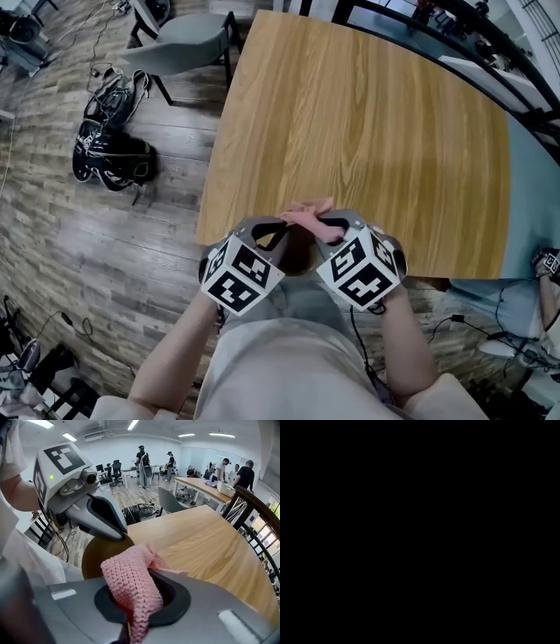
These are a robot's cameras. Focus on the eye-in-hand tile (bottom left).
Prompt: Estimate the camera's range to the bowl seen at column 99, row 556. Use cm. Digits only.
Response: 15.4

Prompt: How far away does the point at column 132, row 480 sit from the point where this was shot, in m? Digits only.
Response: 3.986

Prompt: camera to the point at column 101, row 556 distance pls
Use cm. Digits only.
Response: 15.5

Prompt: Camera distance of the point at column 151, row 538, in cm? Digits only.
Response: 34.6

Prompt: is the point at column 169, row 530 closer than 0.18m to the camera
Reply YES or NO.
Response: NO

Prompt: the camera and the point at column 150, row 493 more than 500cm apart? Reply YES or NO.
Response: NO

